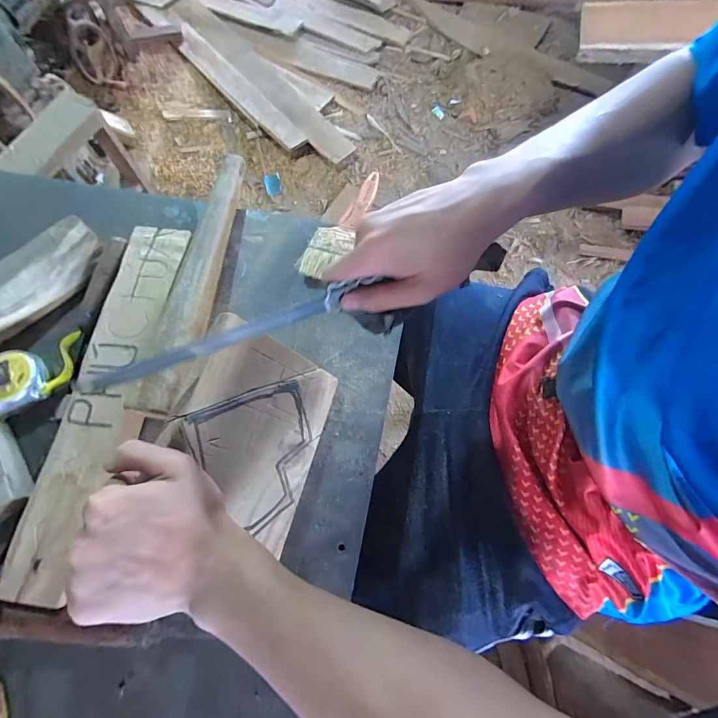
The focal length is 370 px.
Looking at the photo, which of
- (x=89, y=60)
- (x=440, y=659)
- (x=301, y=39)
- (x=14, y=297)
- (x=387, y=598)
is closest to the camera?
(x=440, y=659)

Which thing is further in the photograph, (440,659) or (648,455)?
(648,455)

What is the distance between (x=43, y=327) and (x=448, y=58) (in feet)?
6.563

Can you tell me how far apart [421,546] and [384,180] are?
4.682 ft

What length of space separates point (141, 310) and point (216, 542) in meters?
0.287

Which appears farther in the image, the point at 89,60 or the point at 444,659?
the point at 89,60

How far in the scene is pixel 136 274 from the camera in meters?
0.440

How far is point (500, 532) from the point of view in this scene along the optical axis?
37.4 centimetres

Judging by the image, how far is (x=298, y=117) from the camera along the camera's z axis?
1549 mm

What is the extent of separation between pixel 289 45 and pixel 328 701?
7.430ft

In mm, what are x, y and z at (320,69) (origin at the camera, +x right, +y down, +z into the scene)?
(-174, -1326, 1692)

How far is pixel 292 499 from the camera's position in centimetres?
36.2

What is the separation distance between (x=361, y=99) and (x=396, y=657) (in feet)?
6.421

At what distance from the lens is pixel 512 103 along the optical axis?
1.570m

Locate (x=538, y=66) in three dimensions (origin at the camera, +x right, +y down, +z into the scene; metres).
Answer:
(0.783, -1.272, 1.594)

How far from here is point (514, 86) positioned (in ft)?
5.170

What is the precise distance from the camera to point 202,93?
1.636 m

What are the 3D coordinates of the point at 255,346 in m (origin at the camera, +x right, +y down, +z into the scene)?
(-0.093, -0.011, 0.332)

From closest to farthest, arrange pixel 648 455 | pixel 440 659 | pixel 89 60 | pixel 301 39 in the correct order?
pixel 440 659, pixel 648 455, pixel 89 60, pixel 301 39

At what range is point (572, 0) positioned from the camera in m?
1.598

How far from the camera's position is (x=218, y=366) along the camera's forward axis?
0.310 m

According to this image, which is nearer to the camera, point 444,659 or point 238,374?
point 444,659

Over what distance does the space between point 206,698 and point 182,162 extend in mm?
1775
